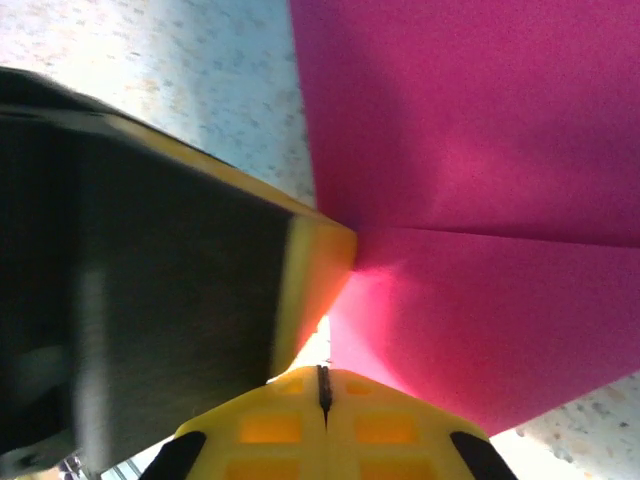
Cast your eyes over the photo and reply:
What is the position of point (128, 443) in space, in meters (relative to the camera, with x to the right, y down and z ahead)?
(-0.034, 0.035, 0.068)

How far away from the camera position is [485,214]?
83mm

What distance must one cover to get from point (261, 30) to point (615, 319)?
0.110 metres

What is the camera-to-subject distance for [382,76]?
90 millimetres

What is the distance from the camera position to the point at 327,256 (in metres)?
0.082

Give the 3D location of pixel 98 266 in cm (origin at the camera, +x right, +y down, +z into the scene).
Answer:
(-3.1, 0.3, 5.4)

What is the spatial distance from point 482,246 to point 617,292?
0.99 inches

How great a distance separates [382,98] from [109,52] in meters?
0.136

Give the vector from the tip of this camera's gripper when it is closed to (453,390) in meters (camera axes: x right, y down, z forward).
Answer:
(0.031, 0.002, 0.003)

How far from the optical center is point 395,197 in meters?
0.095

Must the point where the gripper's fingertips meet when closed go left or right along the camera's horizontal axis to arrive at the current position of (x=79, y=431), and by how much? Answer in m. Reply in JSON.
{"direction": "left", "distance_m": 0.044}

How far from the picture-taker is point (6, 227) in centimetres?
5.2

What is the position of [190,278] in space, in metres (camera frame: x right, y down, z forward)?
(-0.021, 0.005, 0.062)

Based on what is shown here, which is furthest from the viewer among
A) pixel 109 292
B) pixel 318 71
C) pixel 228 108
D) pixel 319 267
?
pixel 228 108

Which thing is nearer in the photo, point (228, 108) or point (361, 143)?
point (361, 143)

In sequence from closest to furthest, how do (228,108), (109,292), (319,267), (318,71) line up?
(109,292) < (319,267) < (318,71) < (228,108)

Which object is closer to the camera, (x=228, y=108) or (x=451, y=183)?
(x=451, y=183)

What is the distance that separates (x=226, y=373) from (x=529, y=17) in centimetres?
8.5

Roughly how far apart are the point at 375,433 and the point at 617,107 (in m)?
0.070

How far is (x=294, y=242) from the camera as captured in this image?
0.228 feet

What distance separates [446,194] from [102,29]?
0.537ft

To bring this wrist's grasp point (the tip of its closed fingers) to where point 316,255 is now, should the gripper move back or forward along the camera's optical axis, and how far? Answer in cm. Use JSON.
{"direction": "back", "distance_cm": 1.9}

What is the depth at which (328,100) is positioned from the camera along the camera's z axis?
101 mm

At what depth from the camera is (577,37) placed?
6.6 centimetres

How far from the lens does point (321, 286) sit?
0.084m

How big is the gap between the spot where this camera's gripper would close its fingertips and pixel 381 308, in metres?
0.026

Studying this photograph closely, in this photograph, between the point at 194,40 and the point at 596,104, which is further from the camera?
the point at 194,40
